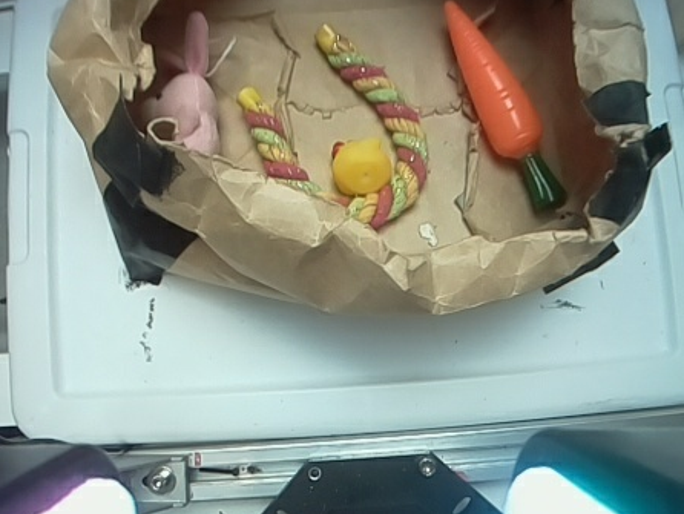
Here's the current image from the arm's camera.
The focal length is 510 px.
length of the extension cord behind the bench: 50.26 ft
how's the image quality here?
a bit soft and grainy, but clear enough
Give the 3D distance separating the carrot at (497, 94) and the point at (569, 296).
0.123 m
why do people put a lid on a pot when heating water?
it traps the heat so the water boils faster.
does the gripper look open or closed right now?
open, fingers wide apart
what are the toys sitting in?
a crumpled brown paper bag
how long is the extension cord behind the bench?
the extension cord is 50.26 ft long.
